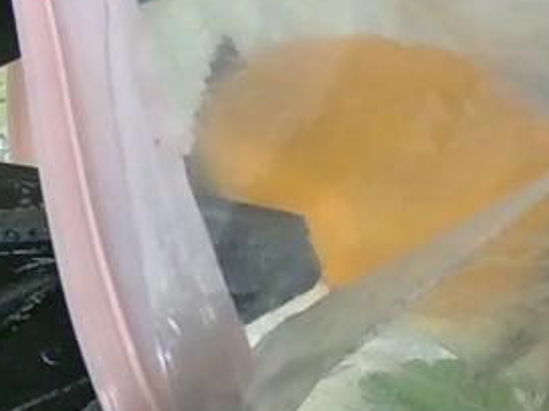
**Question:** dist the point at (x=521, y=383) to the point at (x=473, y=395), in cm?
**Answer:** around 1.8 centimetres

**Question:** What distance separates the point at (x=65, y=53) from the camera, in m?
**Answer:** around 0.110 metres

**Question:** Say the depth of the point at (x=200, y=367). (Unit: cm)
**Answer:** around 10.7 centimetres

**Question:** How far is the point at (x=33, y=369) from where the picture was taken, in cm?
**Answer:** around 12.0 centimetres

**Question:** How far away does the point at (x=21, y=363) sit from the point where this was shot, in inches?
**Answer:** around 4.7 inches

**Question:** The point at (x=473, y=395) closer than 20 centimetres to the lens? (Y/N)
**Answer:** N

